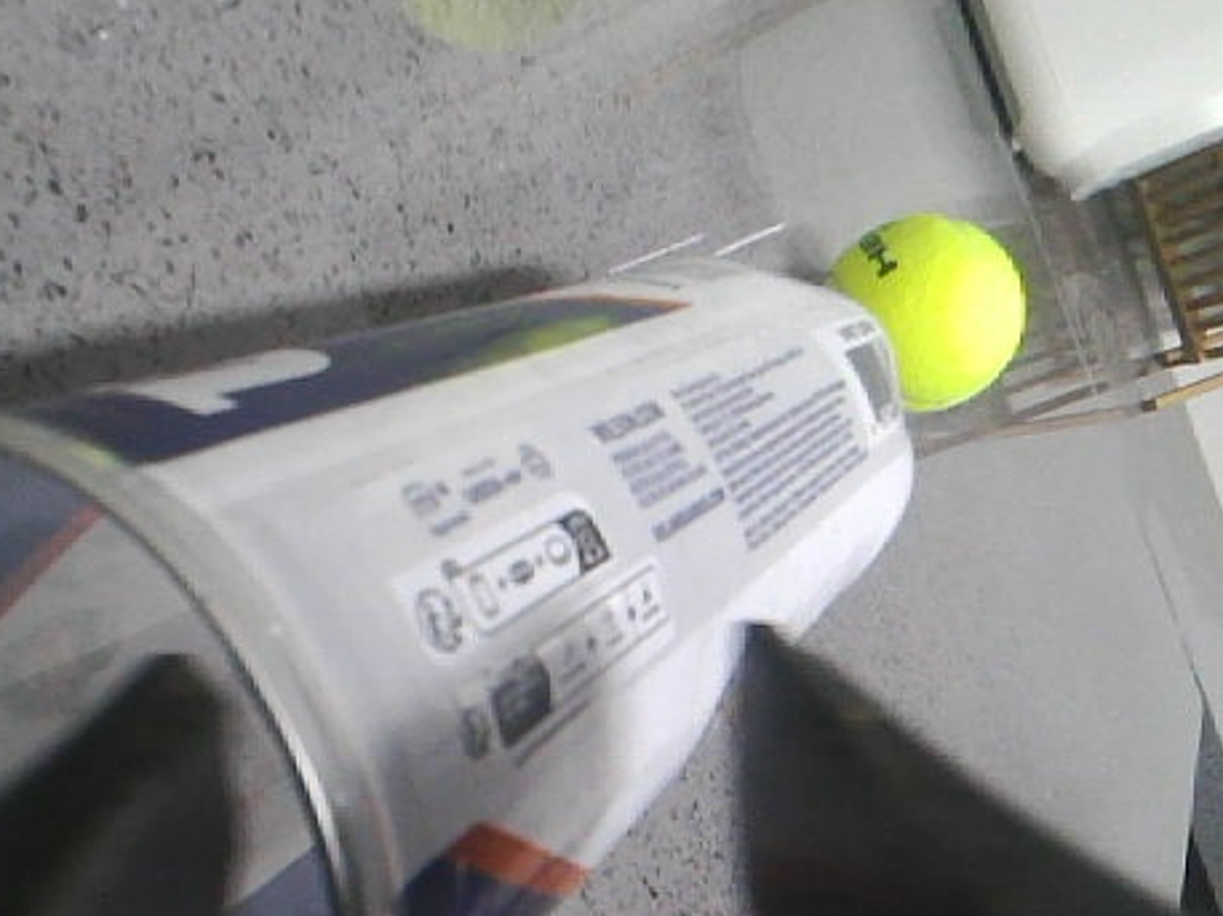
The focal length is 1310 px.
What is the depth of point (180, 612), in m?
0.176
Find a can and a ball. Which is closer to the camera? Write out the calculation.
Can: at (457, 551), depth ≈ 12.1 cm
Ball: at (933, 273), depth ≈ 41.8 cm
Comparison: 12.1 < 41.8
Closer to the camera: can
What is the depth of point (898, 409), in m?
0.240
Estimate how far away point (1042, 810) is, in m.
0.512
